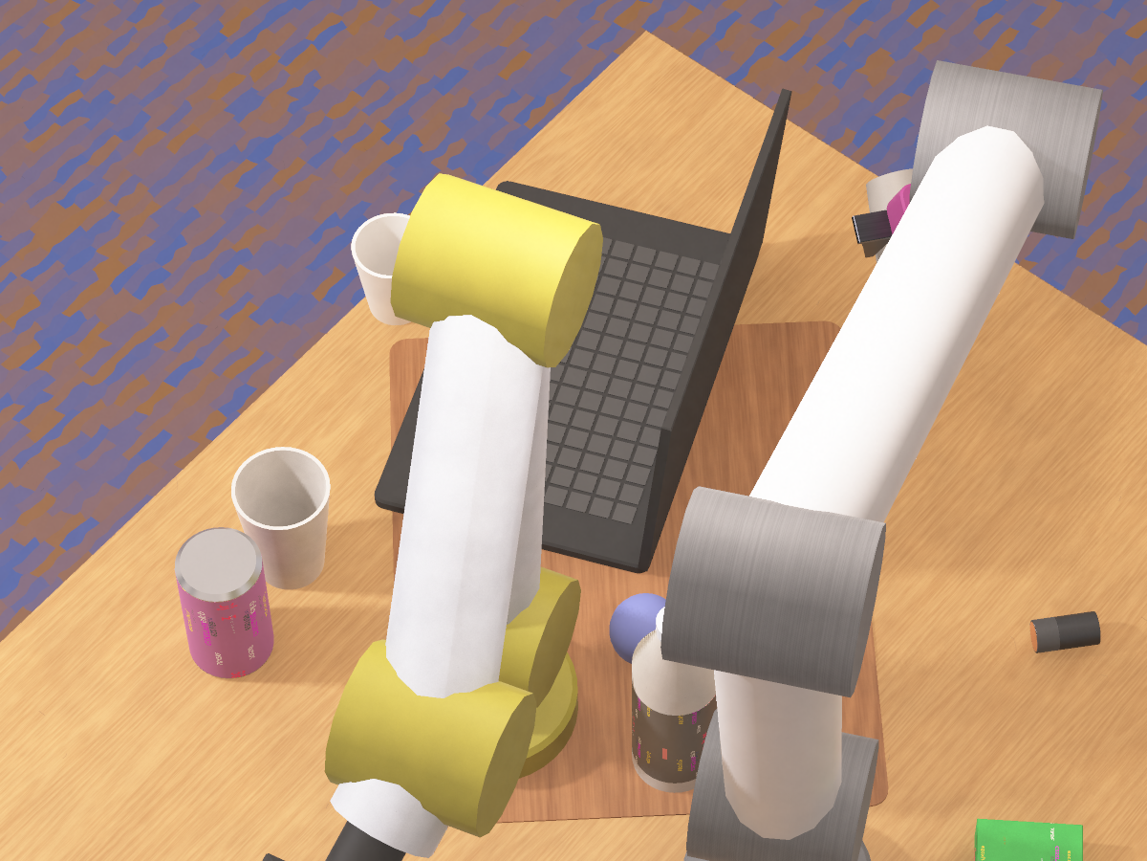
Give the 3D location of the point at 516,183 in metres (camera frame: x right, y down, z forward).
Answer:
(-0.048, -0.207, 3.252)

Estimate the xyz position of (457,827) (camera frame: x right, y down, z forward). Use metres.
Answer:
(-0.077, 0.265, 2.588)

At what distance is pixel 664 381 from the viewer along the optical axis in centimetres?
313.6

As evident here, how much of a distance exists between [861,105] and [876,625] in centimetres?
133.8

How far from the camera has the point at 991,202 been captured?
2.621 meters

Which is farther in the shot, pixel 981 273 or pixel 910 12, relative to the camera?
pixel 910 12

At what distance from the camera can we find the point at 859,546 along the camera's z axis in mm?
2321

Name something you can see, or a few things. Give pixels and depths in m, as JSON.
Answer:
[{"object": "cup", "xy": [285, 513], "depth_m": 3.053}, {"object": "battery", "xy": [1065, 631], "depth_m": 2.988}]

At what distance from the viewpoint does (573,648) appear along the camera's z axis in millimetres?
3013

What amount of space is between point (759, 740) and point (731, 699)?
59mm

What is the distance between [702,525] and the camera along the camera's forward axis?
2331 mm

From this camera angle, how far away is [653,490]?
294.1 centimetres

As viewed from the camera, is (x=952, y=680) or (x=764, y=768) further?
(x=952, y=680)

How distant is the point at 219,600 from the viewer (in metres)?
2.904

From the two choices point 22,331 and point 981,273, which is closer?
point 981,273

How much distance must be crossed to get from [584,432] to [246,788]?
0.406m

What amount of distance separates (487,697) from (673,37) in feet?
6.094

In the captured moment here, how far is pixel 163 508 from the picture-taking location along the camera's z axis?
10.143 feet
